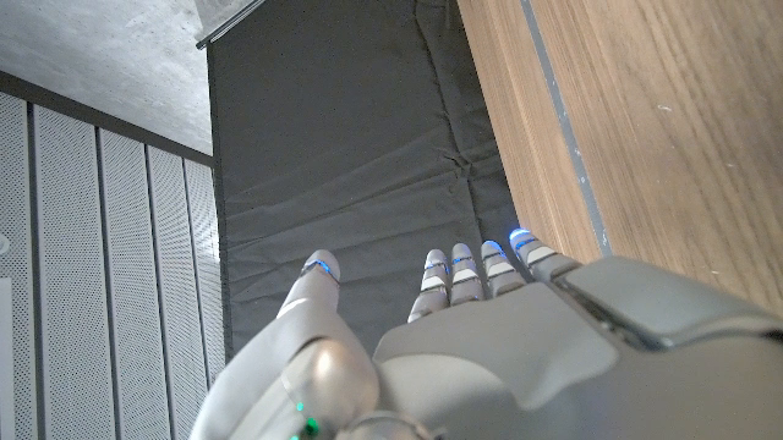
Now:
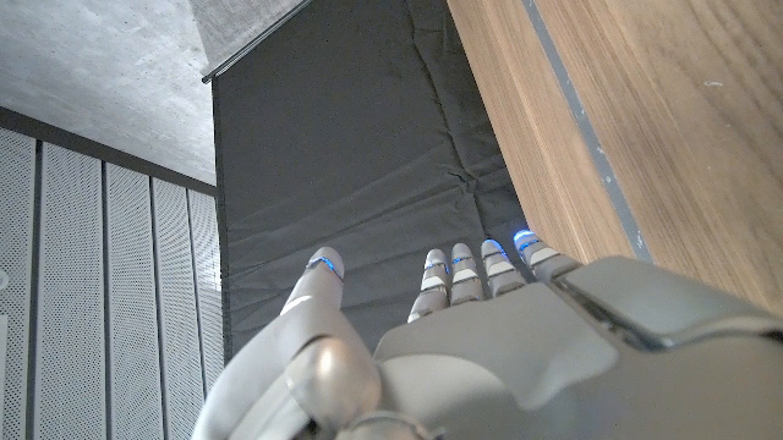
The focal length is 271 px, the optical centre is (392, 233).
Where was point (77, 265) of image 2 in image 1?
[77, 236]
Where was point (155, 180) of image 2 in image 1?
[151, 148]
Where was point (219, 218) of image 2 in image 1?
[216, 191]
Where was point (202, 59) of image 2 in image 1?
[196, 23]
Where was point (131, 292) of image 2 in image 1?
[131, 264]
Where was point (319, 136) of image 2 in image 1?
[317, 112]
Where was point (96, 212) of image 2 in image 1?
[91, 179]
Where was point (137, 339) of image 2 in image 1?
[138, 310]
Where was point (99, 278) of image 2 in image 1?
[99, 249]
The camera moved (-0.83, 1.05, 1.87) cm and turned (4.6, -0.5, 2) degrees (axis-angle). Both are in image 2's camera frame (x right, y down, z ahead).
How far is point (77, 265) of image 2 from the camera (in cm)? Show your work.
Match in image 1: (77, 236)
Lens distortion: small
With the camera's turn undone = (77, 236) rotated by (-4.6, 0.5, -2) degrees = (81, 269)
Disparity in x = 81 - 77 = 4 px, too small to triangulate
Depth ~ 113.3 cm
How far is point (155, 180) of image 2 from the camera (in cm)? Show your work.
Match in image 1: (151, 148)
Lens distortion: small
With the camera's turn undone = (151, 148) rotated by (-4.6, 0.5, -2) degrees = (158, 180)
Disparity in x = 158 - 155 = 3 px, too small to triangulate
Depth ~ 152.3 cm
